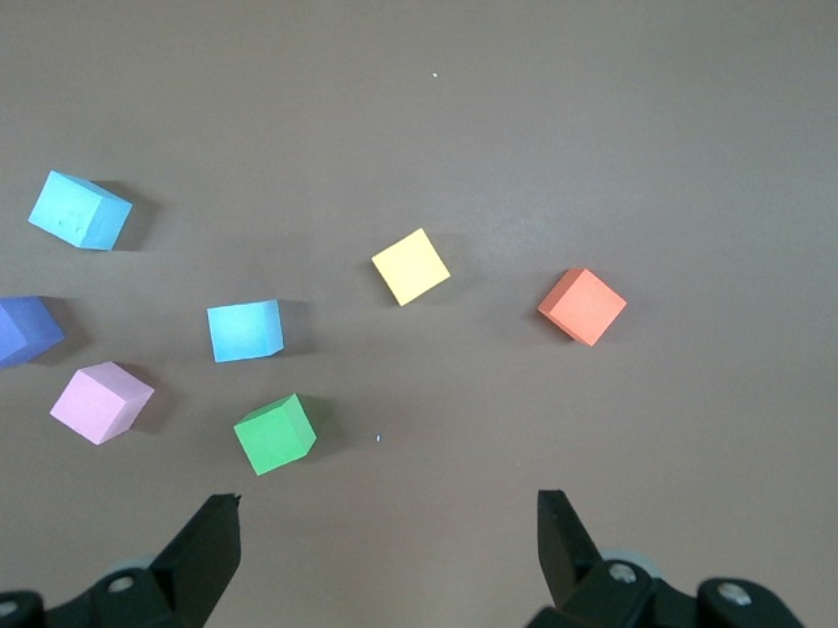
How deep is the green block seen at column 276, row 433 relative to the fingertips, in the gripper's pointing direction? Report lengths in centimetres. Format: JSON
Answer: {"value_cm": 37.7}
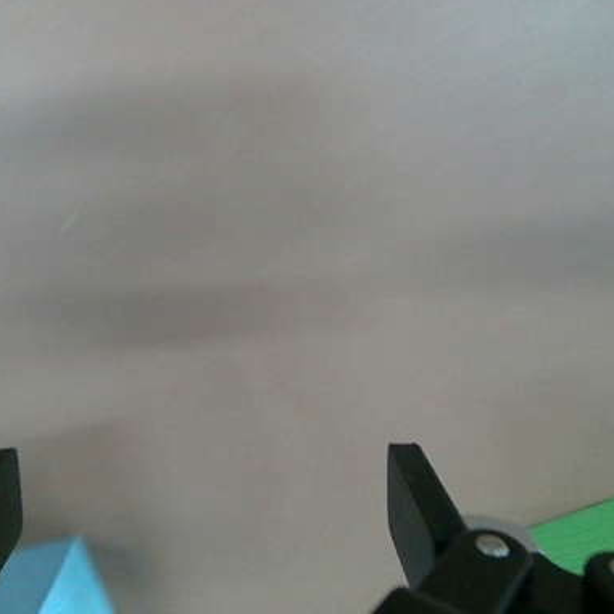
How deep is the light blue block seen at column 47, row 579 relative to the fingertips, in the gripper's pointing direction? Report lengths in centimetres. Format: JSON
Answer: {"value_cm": 15.8}
